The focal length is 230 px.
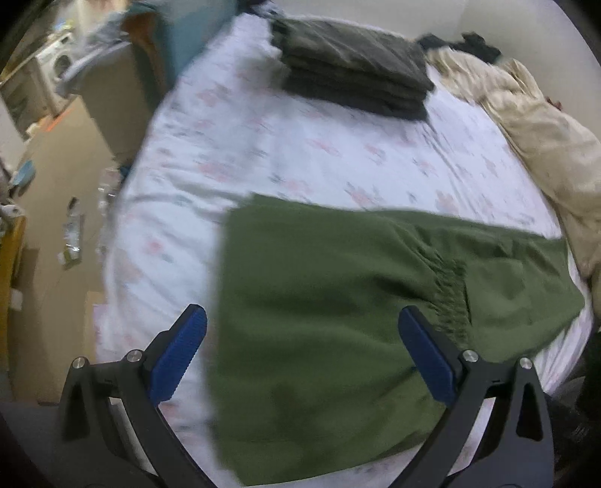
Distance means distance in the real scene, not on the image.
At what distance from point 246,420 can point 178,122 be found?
0.387 m

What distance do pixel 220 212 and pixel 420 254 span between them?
0.695 feet

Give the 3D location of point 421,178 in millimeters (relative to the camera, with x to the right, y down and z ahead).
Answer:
(187, -99, 319)

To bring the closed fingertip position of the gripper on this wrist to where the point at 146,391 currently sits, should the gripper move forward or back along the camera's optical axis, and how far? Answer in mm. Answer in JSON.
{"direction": "back", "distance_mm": 84}

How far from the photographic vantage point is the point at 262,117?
318mm

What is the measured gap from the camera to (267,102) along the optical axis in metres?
0.337

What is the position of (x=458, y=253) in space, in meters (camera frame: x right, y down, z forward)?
(0.184, 0.014, 0.226)

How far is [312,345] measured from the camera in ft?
0.545

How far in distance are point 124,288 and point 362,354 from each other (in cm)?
22.8

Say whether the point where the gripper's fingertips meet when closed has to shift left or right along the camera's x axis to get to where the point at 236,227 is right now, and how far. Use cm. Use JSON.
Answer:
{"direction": "left", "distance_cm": 6.1}

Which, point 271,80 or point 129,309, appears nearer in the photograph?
point 129,309

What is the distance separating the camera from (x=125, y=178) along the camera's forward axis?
0.564 metres

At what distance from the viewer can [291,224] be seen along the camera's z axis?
0.206 meters

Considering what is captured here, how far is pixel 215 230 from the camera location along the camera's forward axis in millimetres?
227

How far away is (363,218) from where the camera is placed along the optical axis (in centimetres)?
20.8

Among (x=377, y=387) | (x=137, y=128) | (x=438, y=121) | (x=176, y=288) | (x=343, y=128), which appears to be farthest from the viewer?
(x=137, y=128)

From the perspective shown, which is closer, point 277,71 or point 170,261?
point 170,261

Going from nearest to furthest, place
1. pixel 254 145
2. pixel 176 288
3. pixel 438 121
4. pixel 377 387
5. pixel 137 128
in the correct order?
1. pixel 377 387
2. pixel 176 288
3. pixel 254 145
4. pixel 438 121
5. pixel 137 128

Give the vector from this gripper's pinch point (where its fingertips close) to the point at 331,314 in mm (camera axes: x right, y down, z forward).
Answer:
(25, 25, 53)

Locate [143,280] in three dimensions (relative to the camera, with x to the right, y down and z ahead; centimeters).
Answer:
(-15.1, 3.8, 18.2)

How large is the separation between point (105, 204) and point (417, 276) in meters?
0.900

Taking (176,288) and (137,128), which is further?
(137,128)

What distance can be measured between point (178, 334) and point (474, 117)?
81.5 centimetres

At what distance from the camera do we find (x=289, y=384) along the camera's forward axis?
151mm

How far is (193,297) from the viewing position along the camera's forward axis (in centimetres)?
19.1

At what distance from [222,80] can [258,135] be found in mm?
174

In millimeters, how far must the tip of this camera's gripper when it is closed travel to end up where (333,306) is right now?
62
